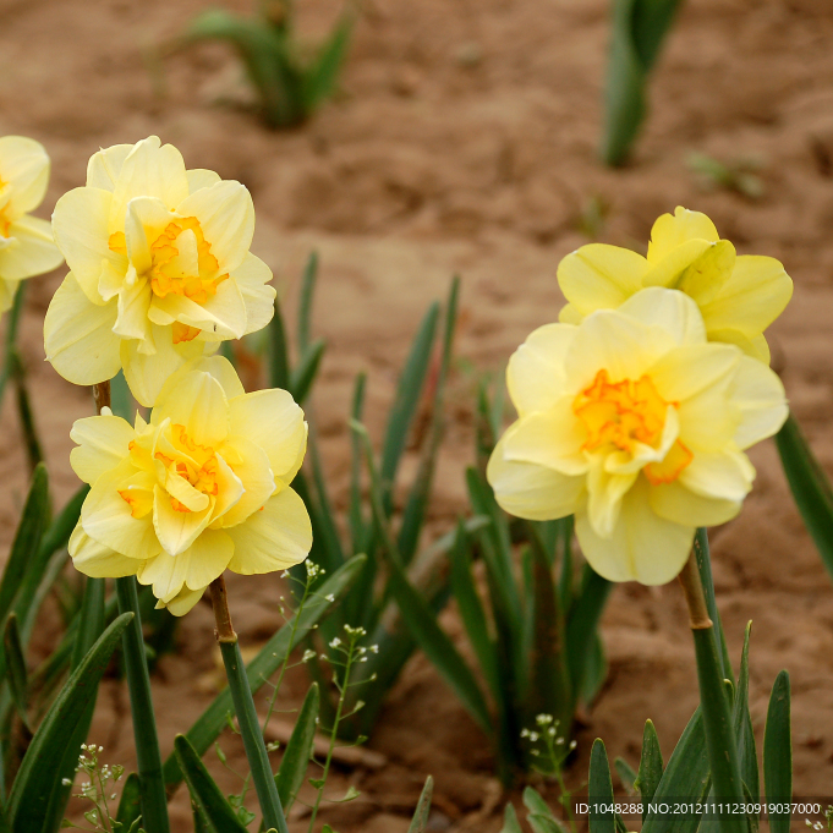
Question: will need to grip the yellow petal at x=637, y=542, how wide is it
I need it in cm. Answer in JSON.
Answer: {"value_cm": 2.8}

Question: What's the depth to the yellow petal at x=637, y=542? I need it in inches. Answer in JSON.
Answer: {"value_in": 13.8}

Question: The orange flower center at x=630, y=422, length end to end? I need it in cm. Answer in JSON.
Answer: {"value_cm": 3.1}

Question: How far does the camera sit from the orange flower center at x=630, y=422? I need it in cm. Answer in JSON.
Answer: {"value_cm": 34.4}

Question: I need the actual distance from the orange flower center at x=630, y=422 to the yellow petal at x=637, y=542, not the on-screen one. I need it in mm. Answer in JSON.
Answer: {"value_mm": 31}

